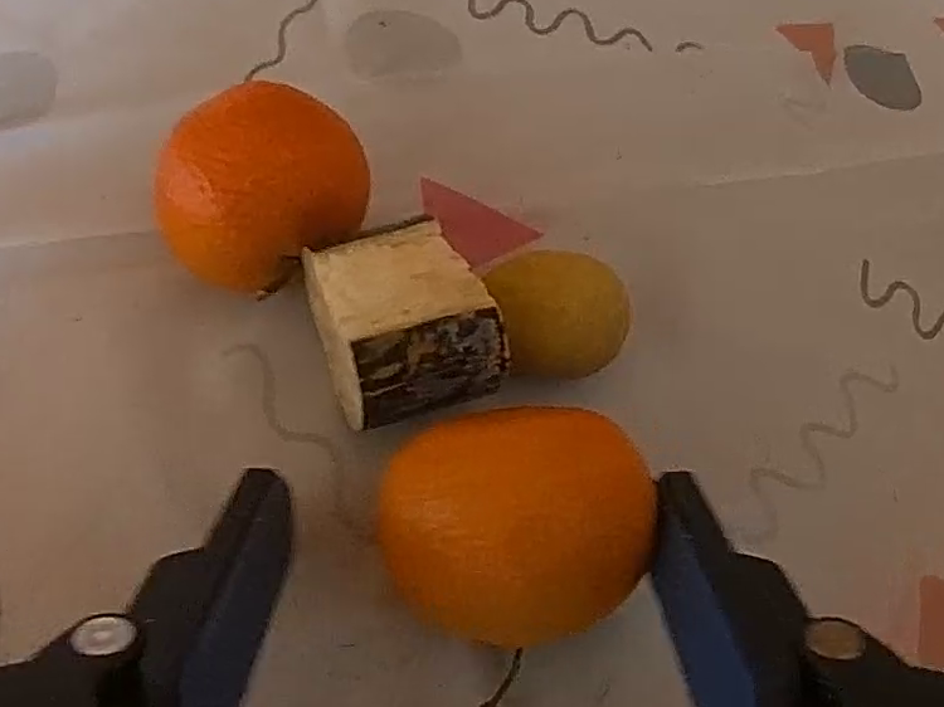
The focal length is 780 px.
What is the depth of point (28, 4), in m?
0.18
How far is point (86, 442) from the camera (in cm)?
12.5
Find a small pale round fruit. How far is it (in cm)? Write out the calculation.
Location: (565, 310)
Edges: (544, 251), (583, 377)
Apparent span = √((583 − 544)² + (377 − 251)²) = 132 px
Real span ≈ 2.3 cm
Depth = focal length × real span ÷ apparent span = 780 × 2.3 ÷ 132 = 13.6 cm
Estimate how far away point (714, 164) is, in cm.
18.2
